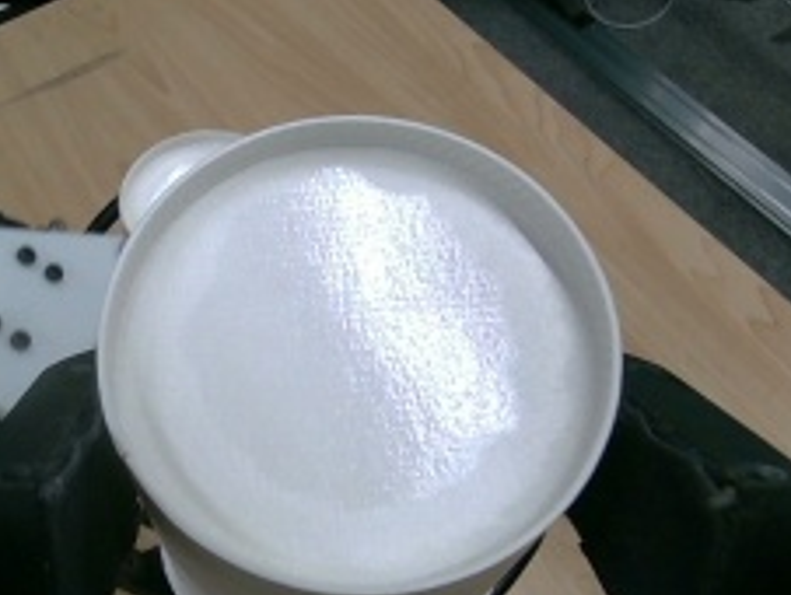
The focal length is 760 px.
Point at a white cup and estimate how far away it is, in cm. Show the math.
Pixel: (362, 348)
Edge pixels: (113, 432), (617, 369)
Apparent size = √((617 − 113)² + (432 − 369)²) = 508 px
Physical size ≈ 5.5 cm
Depth = focal length × physical size ÷ apparent size = 760 × 5.5 ÷ 508 = 8.2 cm
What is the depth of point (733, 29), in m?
1.357
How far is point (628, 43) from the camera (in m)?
1.355
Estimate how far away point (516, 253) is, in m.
0.091
